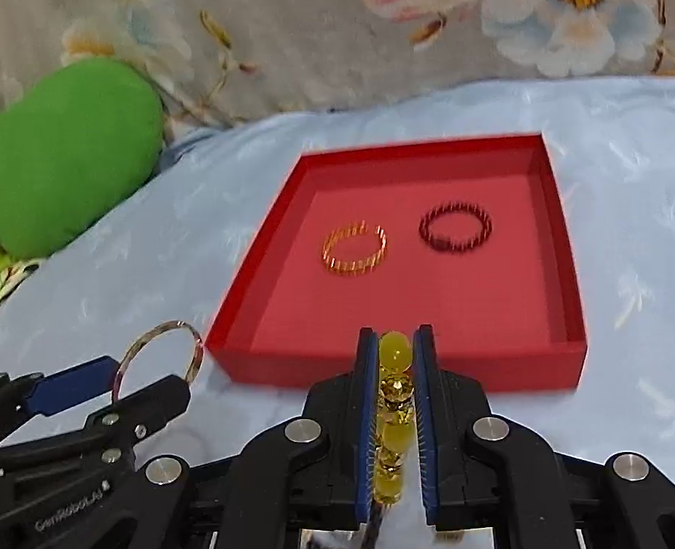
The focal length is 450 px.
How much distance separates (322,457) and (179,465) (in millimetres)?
25

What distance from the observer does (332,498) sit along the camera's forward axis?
0.216ft

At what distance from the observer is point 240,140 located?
0.58m

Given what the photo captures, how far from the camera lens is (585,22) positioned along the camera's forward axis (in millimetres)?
409

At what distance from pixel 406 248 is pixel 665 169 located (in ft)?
0.87

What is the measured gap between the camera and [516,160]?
15.42 inches

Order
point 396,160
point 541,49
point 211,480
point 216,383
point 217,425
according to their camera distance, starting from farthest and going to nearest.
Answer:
point 541,49
point 396,160
point 216,383
point 217,425
point 211,480

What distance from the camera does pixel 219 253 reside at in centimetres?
43.9

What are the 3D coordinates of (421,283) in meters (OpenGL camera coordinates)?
(0.065, -0.007, -0.348)

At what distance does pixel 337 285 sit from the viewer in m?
0.37

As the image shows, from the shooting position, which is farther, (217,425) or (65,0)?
(65,0)

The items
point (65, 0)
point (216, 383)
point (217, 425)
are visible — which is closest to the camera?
point (217, 425)

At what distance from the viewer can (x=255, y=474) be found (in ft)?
0.22

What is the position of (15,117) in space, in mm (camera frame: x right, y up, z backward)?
(-501, 218, -529)

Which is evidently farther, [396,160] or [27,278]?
[27,278]

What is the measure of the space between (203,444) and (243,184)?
1.024ft

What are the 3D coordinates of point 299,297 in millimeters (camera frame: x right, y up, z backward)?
(-31, -19, -372)

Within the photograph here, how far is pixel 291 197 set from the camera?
42.2cm

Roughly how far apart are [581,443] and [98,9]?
796 millimetres

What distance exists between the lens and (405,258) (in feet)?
1.22

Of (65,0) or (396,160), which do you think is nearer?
(396,160)

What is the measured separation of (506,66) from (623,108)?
173 mm

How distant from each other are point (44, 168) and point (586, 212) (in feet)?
2.21
